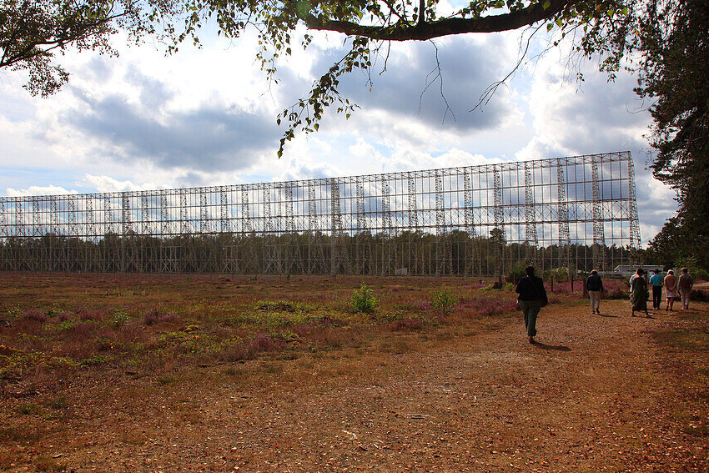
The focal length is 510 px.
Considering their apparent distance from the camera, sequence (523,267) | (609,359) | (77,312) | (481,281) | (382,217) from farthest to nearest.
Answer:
1. (382,217)
2. (481,281)
3. (523,267)
4. (77,312)
5. (609,359)

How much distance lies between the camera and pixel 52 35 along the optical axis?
8.55m

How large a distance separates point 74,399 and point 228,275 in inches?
1817

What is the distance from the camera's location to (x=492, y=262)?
45.5m

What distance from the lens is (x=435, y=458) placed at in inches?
177

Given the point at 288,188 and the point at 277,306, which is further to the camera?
the point at 288,188

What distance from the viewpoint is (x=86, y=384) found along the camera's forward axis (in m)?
7.19

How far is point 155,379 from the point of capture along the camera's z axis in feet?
24.5

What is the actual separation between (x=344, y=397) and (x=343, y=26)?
4.44m

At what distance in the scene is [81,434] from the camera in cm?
505

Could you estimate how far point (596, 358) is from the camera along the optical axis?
8.91 m

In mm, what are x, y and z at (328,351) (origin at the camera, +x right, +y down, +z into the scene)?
(-539, 2302, 10032)

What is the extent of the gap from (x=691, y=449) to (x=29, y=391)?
7.70 metres

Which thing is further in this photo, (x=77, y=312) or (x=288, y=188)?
(x=288, y=188)

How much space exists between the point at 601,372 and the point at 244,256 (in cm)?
4923

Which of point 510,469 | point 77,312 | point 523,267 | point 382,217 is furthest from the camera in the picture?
point 382,217

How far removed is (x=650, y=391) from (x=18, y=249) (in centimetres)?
7222

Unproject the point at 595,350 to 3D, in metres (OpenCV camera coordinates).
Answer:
(4.41, 2.11, 9.63)

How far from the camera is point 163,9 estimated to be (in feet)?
20.8

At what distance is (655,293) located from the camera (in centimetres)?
1791

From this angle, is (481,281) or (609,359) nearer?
(609,359)

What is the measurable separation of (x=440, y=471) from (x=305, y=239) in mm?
49183

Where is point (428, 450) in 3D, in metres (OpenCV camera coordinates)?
(0.67, 1.97, 4.68)
